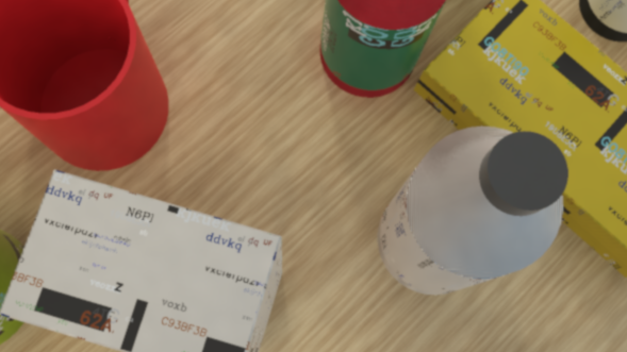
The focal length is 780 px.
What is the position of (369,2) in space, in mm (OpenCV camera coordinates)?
(27, -82, 365)

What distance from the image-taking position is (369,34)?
395 mm

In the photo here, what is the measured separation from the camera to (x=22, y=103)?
0.441 meters

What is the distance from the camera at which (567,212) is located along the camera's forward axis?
1.514ft

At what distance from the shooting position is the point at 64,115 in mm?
367

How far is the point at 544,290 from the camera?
471mm

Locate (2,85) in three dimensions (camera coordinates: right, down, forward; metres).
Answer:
(-0.164, -0.048, 0.409)

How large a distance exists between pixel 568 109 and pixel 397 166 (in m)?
0.106

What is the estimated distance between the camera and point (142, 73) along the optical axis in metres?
0.398

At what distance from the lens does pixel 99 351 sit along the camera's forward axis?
1.489 ft

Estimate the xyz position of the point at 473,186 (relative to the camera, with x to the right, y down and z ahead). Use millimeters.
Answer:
(63, 4, 310)

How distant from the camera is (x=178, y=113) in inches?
19.12

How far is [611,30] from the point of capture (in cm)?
49.5

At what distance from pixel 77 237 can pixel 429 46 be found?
0.916ft
